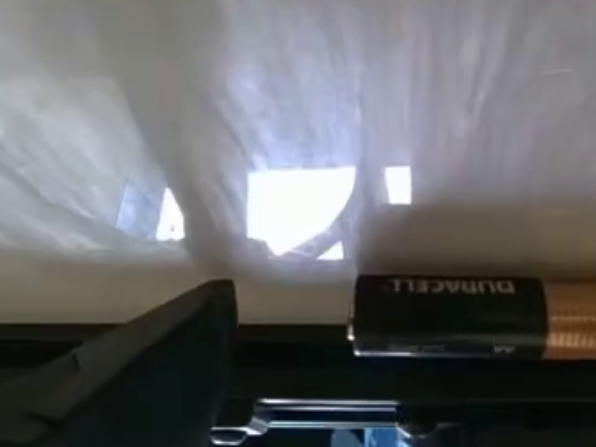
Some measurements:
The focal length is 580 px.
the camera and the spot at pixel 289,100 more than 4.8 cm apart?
Yep
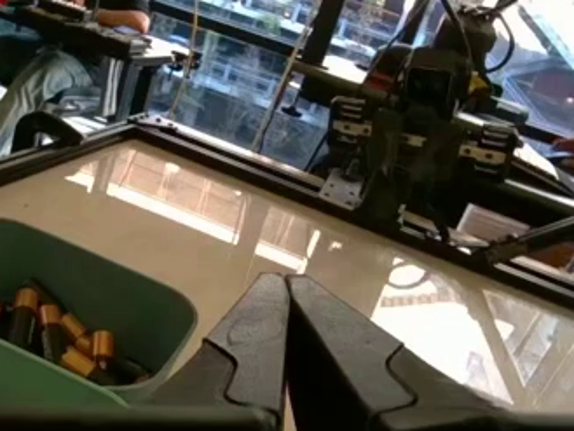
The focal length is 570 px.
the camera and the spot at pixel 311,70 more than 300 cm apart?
Nope
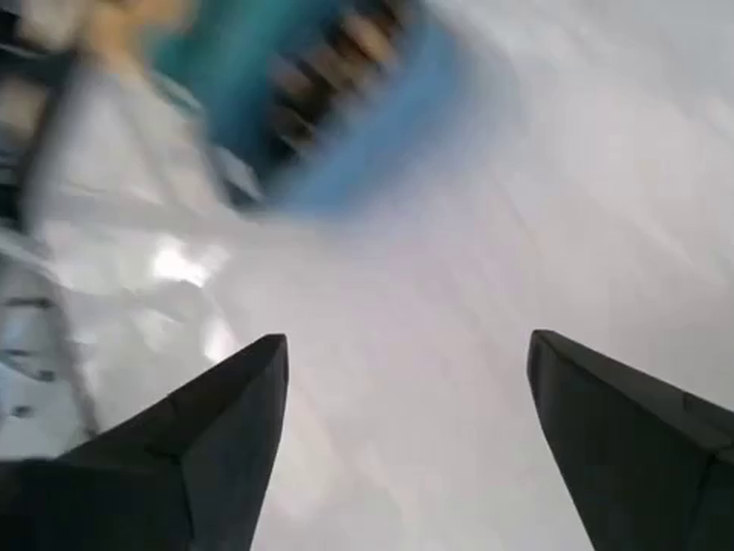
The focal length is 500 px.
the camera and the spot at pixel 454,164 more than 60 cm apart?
Nope
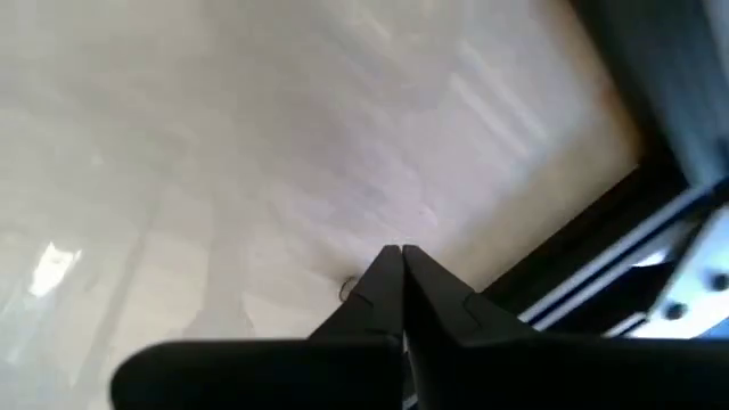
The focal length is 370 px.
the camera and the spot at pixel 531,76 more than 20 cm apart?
Nope
